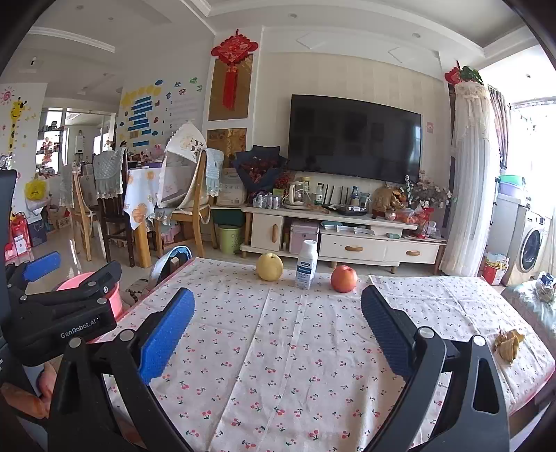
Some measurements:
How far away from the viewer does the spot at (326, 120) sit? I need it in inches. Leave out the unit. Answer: 64.3
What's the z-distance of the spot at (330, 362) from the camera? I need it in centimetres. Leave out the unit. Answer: 33.2
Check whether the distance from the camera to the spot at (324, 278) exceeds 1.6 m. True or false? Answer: False
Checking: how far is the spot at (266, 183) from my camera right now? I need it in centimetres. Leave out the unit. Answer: 172.4
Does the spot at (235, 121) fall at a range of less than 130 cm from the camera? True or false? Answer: False
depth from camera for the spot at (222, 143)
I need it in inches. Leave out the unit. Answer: 73.6
